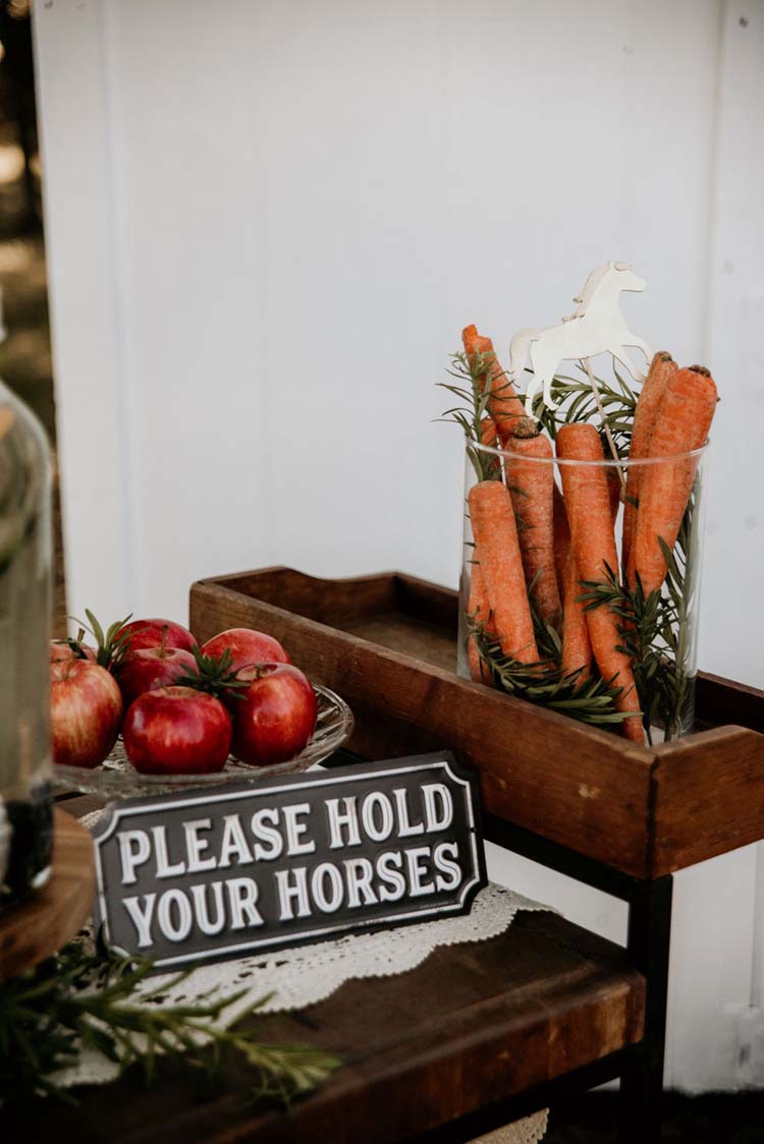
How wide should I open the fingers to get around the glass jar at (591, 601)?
About 16.4 centimetres across.

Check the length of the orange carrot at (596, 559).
20.5 centimetres.

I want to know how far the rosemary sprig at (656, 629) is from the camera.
Roughly 118.4 centimetres from the viewpoint.

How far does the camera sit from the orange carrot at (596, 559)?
Maybe 119.3 centimetres.

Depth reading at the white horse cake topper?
Looks like 122.2 centimetres.

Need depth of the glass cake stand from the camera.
Maybe 120.2 centimetres.

